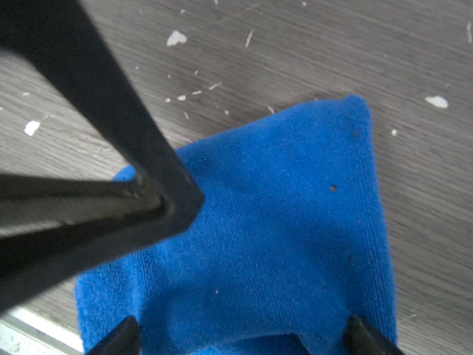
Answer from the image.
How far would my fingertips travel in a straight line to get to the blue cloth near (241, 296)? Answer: About 0.7 in.
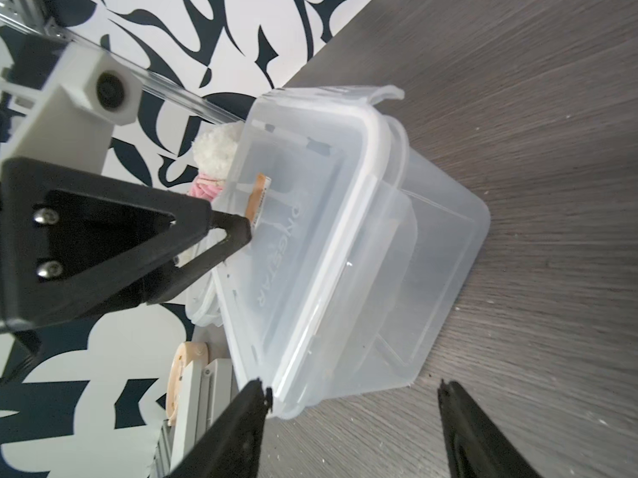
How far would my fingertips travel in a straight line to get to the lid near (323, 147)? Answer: About 3.9 in.
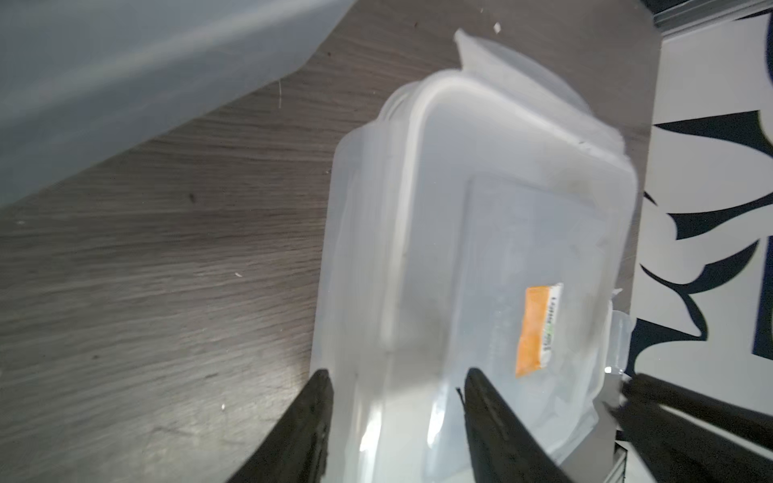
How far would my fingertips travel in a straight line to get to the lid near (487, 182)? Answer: About 3.4 in.
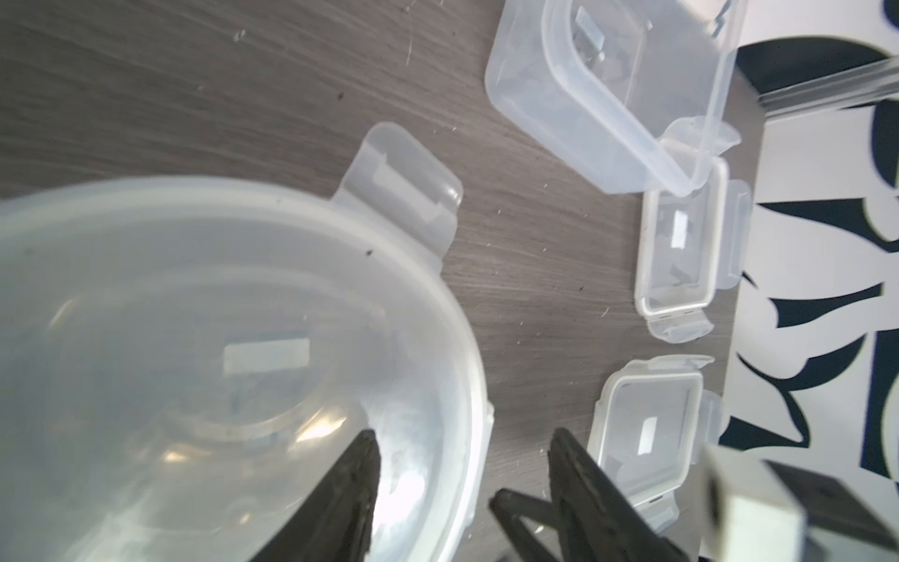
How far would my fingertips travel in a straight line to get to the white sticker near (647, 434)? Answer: About 14.1 in.
